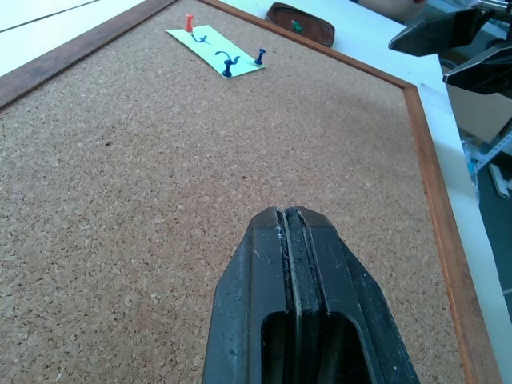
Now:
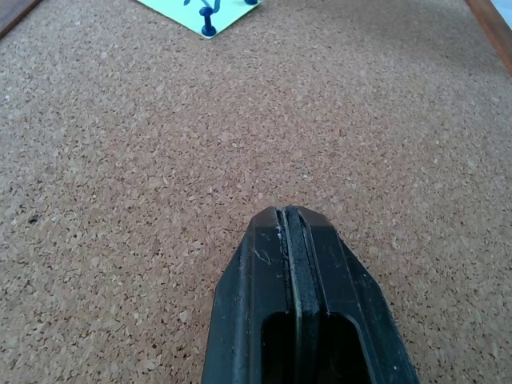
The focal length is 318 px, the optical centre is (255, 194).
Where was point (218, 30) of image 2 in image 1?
[233, 75]
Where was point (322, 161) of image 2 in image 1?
[277, 159]
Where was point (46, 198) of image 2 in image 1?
[115, 136]
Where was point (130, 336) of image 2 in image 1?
[150, 207]
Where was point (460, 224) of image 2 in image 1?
[349, 210]
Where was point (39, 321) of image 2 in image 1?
[104, 188]
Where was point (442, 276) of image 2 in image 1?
hidden
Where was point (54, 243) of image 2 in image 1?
[116, 158]
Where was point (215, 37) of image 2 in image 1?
[230, 78]
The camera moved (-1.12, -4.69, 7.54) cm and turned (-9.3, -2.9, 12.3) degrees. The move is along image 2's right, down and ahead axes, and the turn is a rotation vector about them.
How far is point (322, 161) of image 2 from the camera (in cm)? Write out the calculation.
In image 1: (277, 159)
Lens distortion: small
With the camera's turn undone = (277, 159) rotated by (9.3, 2.9, -12.3) degrees = (280, 100)
Shift in y = 100 - 161 = -61 px
Pixels from centre = 100 - 194 = -94 px
Depth = (focal length × move down - pixels from centre × move ahead) / shift = (318 × (-4.69) - (-94) × 7.54) / (-61) = (-1491.42 - (-708.76)) / (-61) = -782.66 / (-61) = 12.8 cm
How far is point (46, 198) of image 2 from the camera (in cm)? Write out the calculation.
In image 1: (115, 136)
Lens distortion: small
With the camera's turn undone = (115, 136) rotated by (9.3, 2.9, -12.3) degrees = (114, 113)
Shift in y = 113 - 198 = -85 px
Pixels from centre = 113 - 194 = -81 px
Depth = (focal length × move down - pixels from centre × move ahead) / shift = (318 × (-4.69) - (-81) × 7.54) / (-85) = (-1491.42 - (-610.74)) / (-85) = -880.68 / (-85) = 10.4 cm
